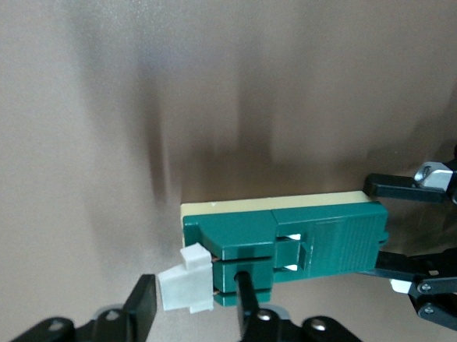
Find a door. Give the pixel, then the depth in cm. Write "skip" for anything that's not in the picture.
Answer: skip
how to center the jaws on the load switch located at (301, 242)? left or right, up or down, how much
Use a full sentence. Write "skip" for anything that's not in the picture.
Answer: To center the load switch located at (301, 242) on the tool axis, the gripper moves 6.2 cm right and 2.8 cm up.
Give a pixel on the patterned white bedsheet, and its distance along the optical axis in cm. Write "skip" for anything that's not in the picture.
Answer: skip
